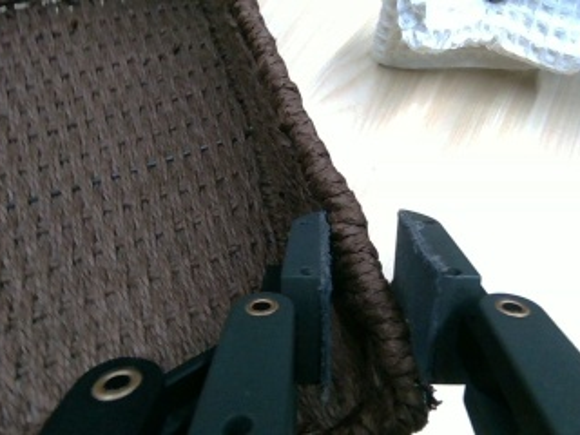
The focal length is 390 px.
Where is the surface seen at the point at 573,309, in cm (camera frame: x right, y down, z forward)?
(15.8, 5.1, 20.4)

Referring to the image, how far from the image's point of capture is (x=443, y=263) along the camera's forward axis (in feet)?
0.258

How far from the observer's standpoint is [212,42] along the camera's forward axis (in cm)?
30.0

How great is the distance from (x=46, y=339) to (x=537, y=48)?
33.1cm

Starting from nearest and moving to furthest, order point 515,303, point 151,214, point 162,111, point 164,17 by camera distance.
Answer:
1. point 515,303
2. point 151,214
3. point 162,111
4. point 164,17

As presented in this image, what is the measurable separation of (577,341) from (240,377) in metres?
0.217

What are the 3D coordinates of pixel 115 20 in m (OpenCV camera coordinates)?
(-0.133, -0.151, 0.314)

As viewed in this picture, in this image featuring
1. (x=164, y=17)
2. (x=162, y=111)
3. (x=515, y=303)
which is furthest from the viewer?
(x=164, y=17)

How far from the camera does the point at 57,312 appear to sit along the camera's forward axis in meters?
0.209

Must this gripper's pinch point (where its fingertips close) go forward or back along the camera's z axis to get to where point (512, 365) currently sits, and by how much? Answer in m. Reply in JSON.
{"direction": "back", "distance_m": 0.056}

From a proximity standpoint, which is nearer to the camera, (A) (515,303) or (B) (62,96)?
(A) (515,303)

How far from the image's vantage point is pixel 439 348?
7.9cm

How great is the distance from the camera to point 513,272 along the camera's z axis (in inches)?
8.51

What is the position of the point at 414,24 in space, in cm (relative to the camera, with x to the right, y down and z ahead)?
(7.5, -11.6, 22.9)

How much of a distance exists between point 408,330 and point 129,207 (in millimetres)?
191

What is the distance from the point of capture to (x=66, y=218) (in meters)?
0.234

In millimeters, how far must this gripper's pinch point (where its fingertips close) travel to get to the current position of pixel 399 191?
146

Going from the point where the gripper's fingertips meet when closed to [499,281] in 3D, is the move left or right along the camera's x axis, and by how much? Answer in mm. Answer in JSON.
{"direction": "right", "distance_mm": 99}

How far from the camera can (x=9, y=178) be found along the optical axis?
247 mm

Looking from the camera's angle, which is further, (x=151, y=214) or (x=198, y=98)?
(x=198, y=98)

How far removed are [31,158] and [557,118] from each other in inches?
14.00

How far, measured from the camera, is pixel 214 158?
0.250 m

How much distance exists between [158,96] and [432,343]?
0.831ft

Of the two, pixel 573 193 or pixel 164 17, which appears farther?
pixel 164 17

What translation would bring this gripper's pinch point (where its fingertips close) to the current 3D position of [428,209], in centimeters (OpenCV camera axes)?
(6.6, -1.3, 12.8)

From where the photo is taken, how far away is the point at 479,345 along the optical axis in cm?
7.0

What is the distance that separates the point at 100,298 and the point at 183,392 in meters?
0.166
